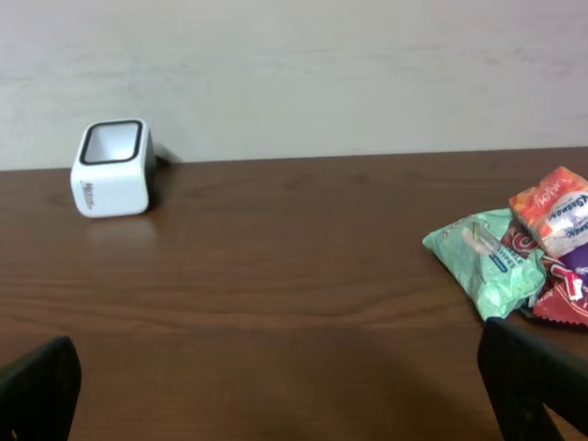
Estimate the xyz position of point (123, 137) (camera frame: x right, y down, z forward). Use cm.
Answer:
(-22.1, -10.7, 49.8)

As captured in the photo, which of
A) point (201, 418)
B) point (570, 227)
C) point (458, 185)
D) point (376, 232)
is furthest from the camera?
point (458, 185)

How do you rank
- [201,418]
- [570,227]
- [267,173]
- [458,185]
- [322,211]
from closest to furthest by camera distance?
[201,418] → [570,227] → [322,211] → [458,185] → [267,173]

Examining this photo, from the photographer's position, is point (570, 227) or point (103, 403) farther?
point (570, 227)

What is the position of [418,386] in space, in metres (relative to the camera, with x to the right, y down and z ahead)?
(0.084, 0.113, 0.276)

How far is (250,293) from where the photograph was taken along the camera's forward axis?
359mm

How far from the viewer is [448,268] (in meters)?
0.373

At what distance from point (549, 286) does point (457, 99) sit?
1.153 feet

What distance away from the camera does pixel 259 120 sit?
23.07 inches

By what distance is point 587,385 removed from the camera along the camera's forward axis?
0.221 feet

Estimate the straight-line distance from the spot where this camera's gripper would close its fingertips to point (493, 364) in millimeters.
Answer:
52

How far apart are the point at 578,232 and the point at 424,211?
0.180 m

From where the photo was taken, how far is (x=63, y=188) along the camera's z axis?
55.3 centimetres

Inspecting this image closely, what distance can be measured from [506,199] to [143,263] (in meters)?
0.424

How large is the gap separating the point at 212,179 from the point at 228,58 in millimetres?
168

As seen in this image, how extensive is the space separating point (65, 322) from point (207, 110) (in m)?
0.358

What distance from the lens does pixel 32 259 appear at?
0.408 metres

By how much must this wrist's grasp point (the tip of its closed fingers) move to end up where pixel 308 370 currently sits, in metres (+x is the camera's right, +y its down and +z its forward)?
(0.016, 0.074, 0.193)

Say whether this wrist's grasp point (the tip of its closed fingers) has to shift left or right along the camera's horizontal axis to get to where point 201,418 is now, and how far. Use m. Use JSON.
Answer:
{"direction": "left", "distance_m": 0.054}

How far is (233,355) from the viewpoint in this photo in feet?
0.982

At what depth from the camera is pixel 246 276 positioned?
1.244ft

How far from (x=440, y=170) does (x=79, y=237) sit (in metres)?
0.475

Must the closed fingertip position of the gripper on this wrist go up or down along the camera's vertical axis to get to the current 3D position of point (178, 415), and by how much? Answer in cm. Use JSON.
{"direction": "down", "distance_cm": 9.5}

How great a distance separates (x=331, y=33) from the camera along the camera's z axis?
528 millimetres

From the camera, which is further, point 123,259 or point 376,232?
point 376,232

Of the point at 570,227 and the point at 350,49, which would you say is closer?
the point at 570,227

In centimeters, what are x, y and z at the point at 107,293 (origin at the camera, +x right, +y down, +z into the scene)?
(-17.5, 6.8, 36.1)
